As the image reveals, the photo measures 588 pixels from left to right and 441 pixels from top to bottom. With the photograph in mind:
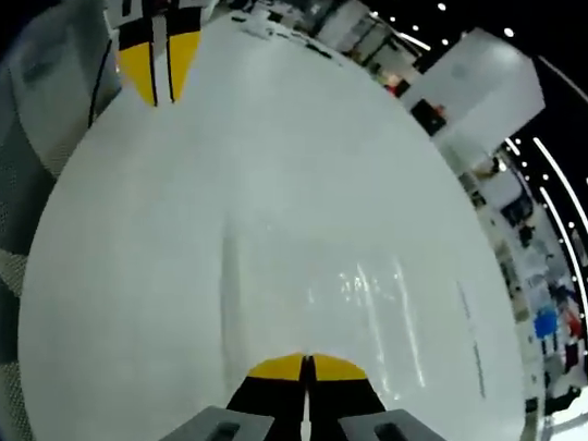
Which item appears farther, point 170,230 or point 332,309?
point 332,309

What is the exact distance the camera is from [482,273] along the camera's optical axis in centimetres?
41.3

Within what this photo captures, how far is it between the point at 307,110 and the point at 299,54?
1.052 feet

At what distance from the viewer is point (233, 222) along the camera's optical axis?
0.179 meters

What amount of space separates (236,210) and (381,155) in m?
0.301

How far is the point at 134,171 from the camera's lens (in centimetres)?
15.5

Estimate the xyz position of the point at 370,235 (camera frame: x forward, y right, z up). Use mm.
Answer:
(251, 87, -17)

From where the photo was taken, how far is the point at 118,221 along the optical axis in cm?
13.2

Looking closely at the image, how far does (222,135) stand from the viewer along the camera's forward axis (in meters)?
0.220

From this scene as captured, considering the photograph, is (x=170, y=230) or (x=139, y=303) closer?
(x=139, y=303)

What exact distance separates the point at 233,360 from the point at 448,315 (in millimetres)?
301

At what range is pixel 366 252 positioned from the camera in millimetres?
235

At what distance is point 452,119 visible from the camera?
4.471 ft

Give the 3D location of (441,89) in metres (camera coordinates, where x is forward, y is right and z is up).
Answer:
(1.354, 1.163, 1.090)

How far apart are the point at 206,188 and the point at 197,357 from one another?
0.426 ft

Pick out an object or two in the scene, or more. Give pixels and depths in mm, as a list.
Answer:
- bag (375, 291): 214 mm

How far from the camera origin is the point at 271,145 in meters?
0.248

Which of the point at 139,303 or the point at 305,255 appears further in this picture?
the point at 305,255
